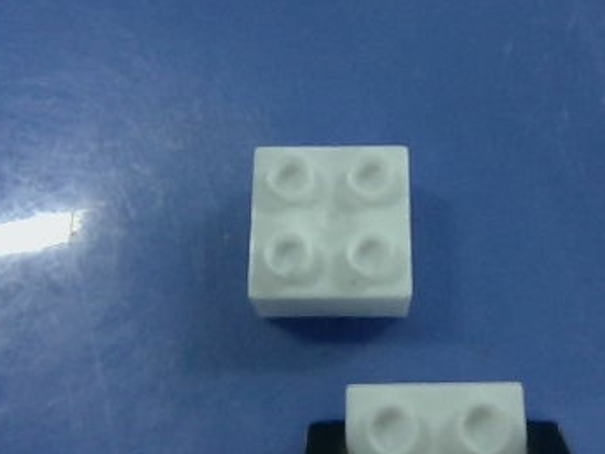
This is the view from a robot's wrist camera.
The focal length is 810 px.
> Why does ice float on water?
Ice floats because it is less dense than liquid water.
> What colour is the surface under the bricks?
The surface is blue.
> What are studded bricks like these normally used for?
Building toy structures
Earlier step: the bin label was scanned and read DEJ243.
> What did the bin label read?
DEJ243
> Need depth of the loose block @ column 332, row 229 from the camera. Use inches. Reply in plain English.
From where the picture was taken, the loose block @ column 332, row 229 is about 6.4 inches away.
> Estimate depth: pixel column 389, row 290. Use inches. Reply in plain English.
The estimated depth of pixel column 389, row 290 from the camera is 6.2 inches.
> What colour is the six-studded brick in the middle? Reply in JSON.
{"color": "white", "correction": "the middle brick has four studs, not six"}
